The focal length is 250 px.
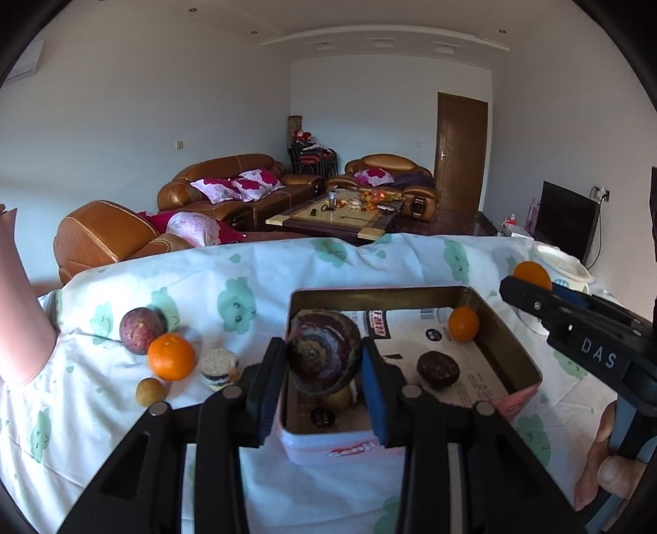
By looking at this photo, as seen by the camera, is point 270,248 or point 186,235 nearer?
point 270,248

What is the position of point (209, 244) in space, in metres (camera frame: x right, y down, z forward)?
(-0.575, -0.188, 1.199)

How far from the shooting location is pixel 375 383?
0.284 feet

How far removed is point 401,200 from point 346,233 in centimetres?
117.3

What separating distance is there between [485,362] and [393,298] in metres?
0.122

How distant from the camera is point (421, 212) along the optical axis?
3062 millimetres

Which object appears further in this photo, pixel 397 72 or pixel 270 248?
pixel 397 72

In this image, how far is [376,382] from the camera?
0.086m

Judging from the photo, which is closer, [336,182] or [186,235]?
[186,235]

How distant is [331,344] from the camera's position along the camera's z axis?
0.355 ft

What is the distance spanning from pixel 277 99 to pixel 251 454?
15.369 ft

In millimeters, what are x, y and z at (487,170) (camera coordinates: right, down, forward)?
(2858, -1899, 3305)

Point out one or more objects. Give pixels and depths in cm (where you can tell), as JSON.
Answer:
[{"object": "small tan fruit", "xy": [150, 392], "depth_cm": 15.6}, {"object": "dark purple fruit", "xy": [324, 349], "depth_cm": 10.9}, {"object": "wrapped snack", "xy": [219, 367], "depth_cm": 17.8}, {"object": "pink tin box", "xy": [522, 404]}]

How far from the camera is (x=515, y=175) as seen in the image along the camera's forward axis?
7.699ft

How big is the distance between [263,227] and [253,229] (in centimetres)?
12.3

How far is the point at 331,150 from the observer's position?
399.3cm

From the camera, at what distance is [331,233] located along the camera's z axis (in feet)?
5.025

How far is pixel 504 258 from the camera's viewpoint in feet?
1.038
